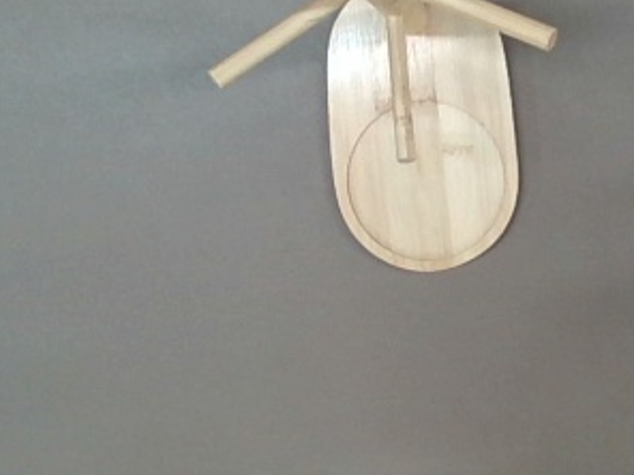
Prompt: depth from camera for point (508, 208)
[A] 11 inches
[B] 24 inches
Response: B

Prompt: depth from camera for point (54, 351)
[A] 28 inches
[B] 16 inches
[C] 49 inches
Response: A

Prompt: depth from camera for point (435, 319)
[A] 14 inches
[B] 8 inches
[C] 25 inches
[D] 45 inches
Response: C

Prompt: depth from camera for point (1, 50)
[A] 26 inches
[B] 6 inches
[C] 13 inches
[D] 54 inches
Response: A

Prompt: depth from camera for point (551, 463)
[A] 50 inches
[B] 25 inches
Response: B

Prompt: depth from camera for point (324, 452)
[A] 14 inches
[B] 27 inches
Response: B

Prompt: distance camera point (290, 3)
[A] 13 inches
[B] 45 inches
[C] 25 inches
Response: C

